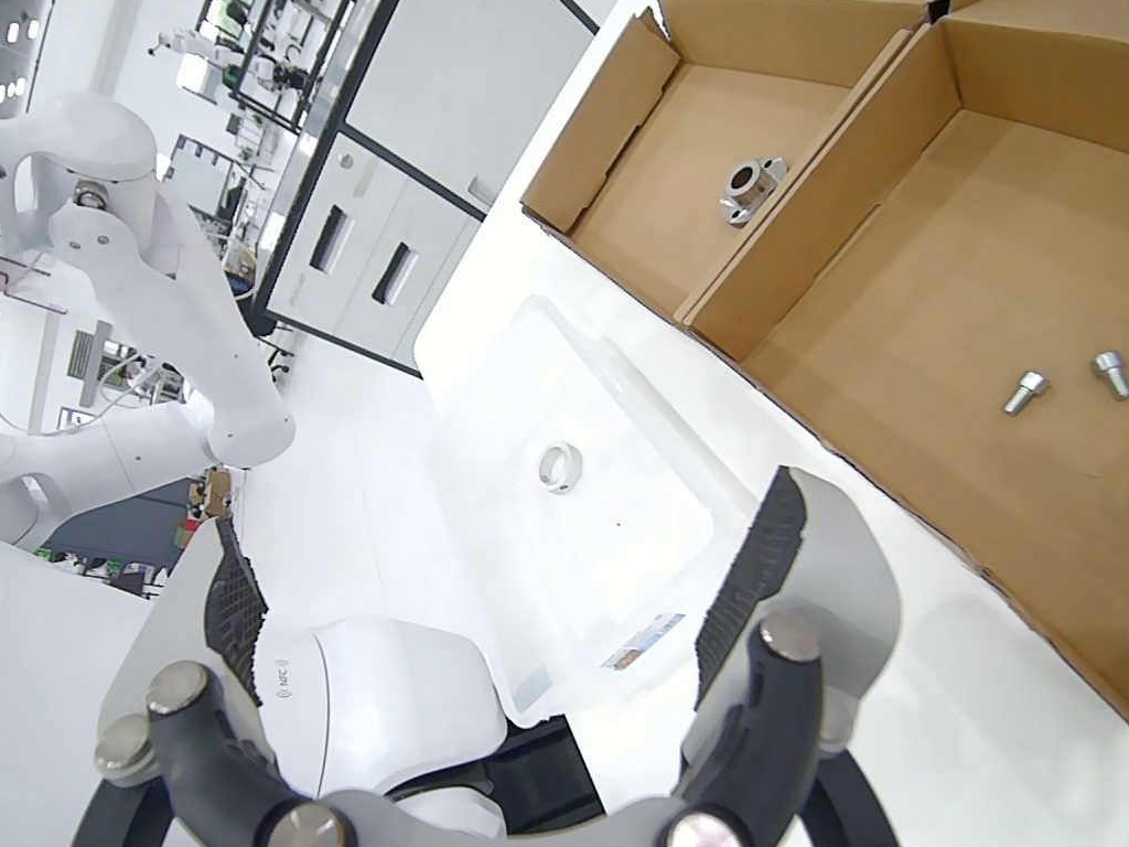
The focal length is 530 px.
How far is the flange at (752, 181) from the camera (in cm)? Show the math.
True span ≈ 5.5 cm
Opposite edges: (724, 216), (772, 158)
Span in the image = √((772 - 724)² + (216 - 158)²) = 75 px
Depth = focal length × true span / span in the image = 530 × 5.5 / 75 = 38.9 cm
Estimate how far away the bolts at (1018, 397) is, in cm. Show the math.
True span ≈ 2.4 cm
Opposite edges: (1004, 412), (1042, 374)
Span in the image = √((1042 - 1004)² + (412 - 374)²) = 54 px
Depth = focal length × true span / span in the image = 530 × 2.4 / 54 = 23.6 cm
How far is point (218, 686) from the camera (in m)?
0.083
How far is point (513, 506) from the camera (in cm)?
57.5
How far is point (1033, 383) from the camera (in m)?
0.236
